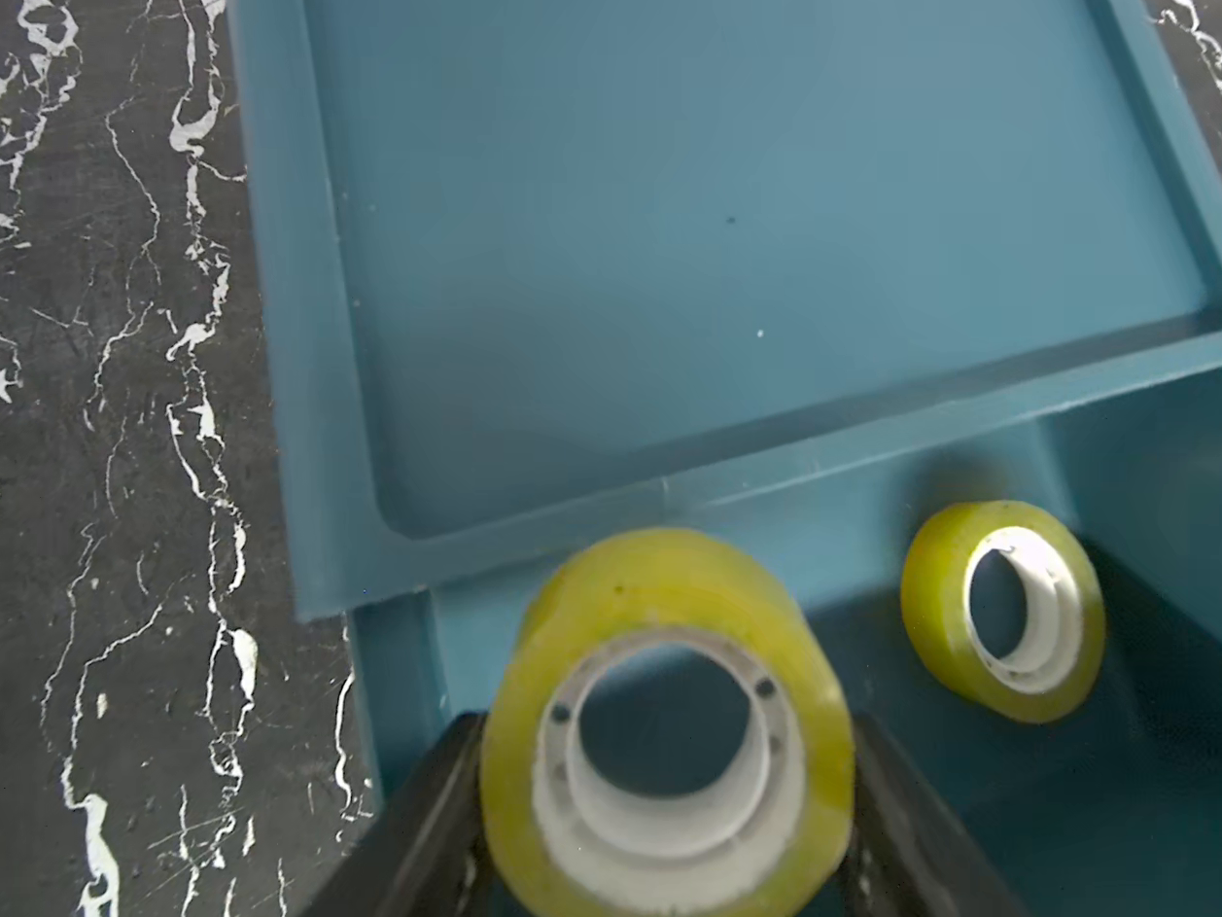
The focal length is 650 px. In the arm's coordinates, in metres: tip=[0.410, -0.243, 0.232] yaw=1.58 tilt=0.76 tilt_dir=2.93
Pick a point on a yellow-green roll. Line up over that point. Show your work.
Yellow-green roll: at (664, 574)
Going straight down, the gripper lands at: (576, 627)
Gap right in the image: about -0.005 m (measured parallel to the ground, though from here the point appears right of the landing spot)
Gap up in the image: about 0.022 m
Image right, in the arm's axes = (cos(yaw), sin(yaw)) = (cos(1.58), sin(1.58)) = (-0.009, 1.000)
Image up, in the arm's axes = (-sin(yaw), cos(yaw)) = (-1.000, -0.009)
Move = gap right * image right + gap up * image up = -0.005 * (-0.009, 1.000) + 0.022 * (-1.000, -0.009) = (-0.022, -0.005) m
Target = tip + move = (0.410, -0.243) + (-0.022, -0.005) = (0.388, -0.248) m
Length of the move = sqrt((-0.022)^2 + (-0.005)^2) = 0.023 m
Lined up already (within 0.02 m)? 0.023 >= 0.02, so no
